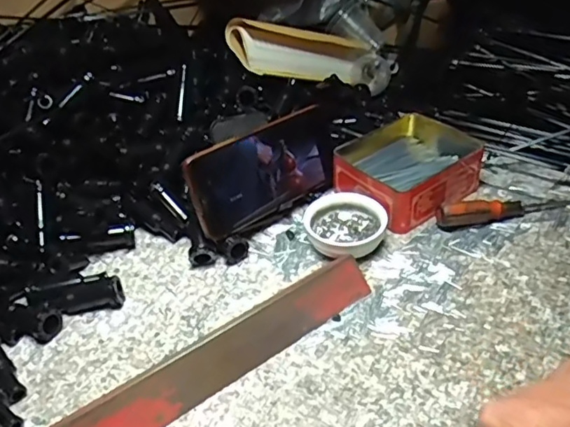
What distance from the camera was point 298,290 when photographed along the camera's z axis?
1.405 feet

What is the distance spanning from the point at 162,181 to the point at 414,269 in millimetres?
251

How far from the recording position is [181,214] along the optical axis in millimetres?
524

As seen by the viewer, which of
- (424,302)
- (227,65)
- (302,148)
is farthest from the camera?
(227,65)

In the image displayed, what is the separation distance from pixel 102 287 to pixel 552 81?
50.1cm

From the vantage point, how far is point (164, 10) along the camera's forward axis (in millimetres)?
717

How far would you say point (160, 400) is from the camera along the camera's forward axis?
37.0 centimetres

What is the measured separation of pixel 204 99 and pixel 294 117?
0.112 meters

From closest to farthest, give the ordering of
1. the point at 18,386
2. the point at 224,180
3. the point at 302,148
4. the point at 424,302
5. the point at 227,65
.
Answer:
1. the point at 18,386
2. the point at 424,302
3. the point at 224,180
4. the point at 302,148
5. the point at 227,65

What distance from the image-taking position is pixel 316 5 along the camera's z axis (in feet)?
2.515

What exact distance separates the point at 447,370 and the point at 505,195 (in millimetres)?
228

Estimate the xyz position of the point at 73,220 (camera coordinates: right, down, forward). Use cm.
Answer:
(-19.7, 0.6, 50.8)

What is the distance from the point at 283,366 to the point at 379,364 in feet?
0.231

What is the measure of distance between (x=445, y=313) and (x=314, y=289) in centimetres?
10.5

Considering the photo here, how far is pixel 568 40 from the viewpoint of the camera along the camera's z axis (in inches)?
24.15

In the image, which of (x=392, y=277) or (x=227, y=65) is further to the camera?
(x=227, y=65)

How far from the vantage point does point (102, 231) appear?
50.1cm

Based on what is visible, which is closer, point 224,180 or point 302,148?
point 224,180

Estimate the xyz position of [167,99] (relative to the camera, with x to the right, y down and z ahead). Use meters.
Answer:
(-0.123, -0.119, 0.570)

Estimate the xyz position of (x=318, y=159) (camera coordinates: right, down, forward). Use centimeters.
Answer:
(3.4, -5.4, 54.8)

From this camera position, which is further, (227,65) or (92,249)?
(227,65)

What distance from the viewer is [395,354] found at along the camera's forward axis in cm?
40.2

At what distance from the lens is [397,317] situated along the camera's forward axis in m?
0.429
